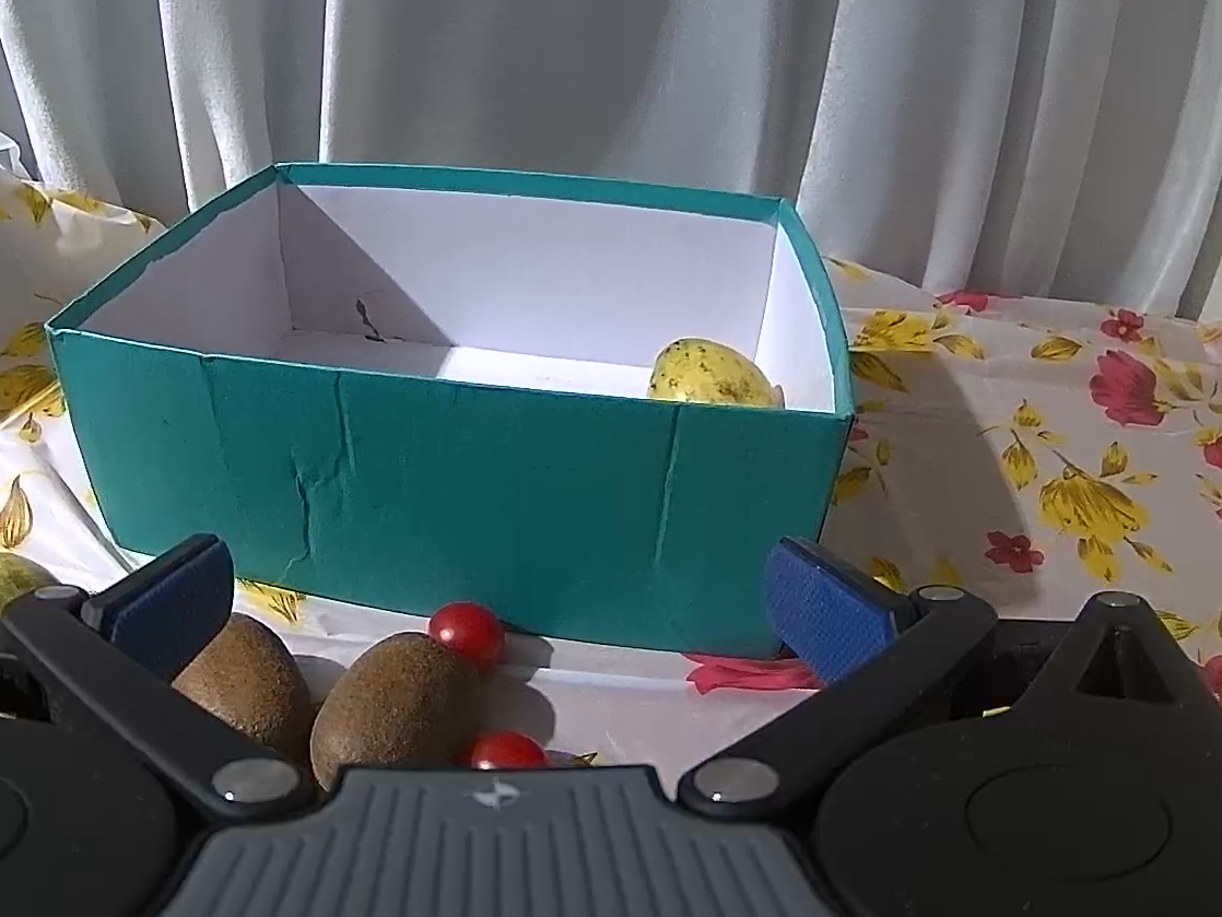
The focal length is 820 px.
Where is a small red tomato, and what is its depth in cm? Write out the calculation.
Location: (470, 631)
Edge pixels: (436, 611), (501, 649)
Size in pixels = √((501 − 436)² + (649 − 611)²) = 75 px
Actual size ≈ 2.7 cm
Depth = focal length × actual size / size in pixels = 820 × 2.7 / 75 = 29.5 cm
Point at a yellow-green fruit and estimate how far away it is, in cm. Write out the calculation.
Location: (694, 368)
Edge pixels: (654, 367), (763, 375)
Size in pixels = √((763 − 654)² + (375 − 367)²) = 109 px
Actual size ≈ 5.0 cm
Depth = focal length × actual size / size in pixels = 820 × 5.0 / 109 = 37.6 cm
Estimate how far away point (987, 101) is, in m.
0.482
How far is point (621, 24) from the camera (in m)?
0.514
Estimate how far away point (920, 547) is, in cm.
32.6
